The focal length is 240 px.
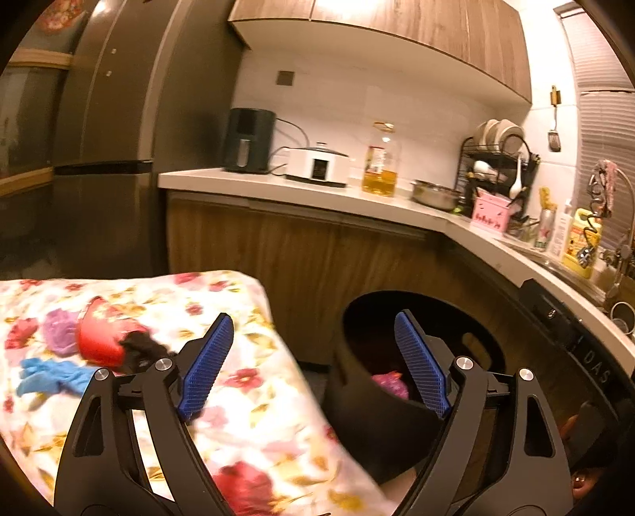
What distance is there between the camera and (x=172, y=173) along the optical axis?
69.6 centimetres

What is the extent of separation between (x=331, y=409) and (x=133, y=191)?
781 mm

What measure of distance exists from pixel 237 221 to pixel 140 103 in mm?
526

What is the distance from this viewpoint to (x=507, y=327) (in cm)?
37.4

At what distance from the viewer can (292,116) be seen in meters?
1.119

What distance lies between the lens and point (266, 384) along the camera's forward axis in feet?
0.805

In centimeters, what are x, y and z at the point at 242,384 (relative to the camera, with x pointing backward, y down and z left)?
(-23.5, 14.9, 8.1)

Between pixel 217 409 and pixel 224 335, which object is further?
pixel 217 409

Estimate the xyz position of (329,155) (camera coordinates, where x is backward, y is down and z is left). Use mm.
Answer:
(-895, -380, -58)

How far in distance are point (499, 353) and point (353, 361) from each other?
20.6 cm

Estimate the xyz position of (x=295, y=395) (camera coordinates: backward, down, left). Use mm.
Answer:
(-239, 160, 22)

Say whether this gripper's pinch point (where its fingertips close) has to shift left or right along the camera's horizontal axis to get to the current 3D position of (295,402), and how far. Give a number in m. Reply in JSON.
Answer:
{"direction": "left", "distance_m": 0.021}

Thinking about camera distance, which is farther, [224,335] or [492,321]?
[492,321]

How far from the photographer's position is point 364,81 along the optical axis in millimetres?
1040

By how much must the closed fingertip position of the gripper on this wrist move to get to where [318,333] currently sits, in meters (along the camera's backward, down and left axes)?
(-0.762, 0.273, -0.014)

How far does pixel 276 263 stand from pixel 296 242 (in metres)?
0.101

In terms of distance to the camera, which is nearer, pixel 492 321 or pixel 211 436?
pixel 211 436

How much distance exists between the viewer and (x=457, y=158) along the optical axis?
115.4cm

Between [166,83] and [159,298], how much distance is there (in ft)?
2.289

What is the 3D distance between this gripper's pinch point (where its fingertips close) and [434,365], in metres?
0.072

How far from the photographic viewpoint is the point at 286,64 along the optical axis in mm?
1014

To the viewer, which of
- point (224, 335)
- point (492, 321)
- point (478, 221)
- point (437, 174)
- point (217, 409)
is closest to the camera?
point (224, 335)

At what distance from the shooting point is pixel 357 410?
199 millimetres

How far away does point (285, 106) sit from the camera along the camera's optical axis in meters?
1.100

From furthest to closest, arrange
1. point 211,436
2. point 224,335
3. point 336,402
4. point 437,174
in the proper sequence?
point 437,174, point 336,402, point 211,436, point 224,335

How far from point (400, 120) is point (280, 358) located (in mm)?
1284

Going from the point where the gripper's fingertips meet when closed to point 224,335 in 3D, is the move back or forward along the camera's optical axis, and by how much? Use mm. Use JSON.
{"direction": "back", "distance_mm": 26}
